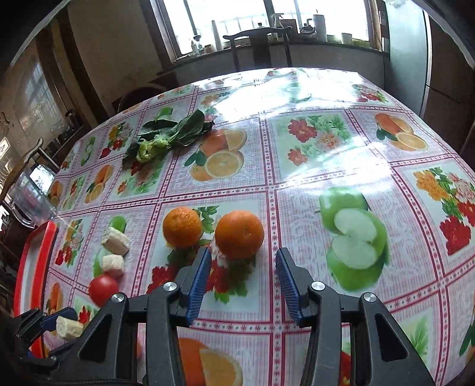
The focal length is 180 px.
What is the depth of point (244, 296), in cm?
11.8
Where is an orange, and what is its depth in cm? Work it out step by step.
Pixel: (240, 231)
Endpoints: (214, 236), (263, 232)
Apparent size = √((263 − 214)² + (236 − 232)²) = 49 px
Real size ≈ 3.5 cm
Distance = focal length × real size / apparent size = 180 × 3.5 / 49 = 12.9 cm
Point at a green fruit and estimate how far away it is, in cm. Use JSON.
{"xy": [335, 199], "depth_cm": 14.1}
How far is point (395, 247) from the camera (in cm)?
9.4
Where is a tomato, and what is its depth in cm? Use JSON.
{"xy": [103, 286], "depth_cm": 11.5}
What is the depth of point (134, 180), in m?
0.236
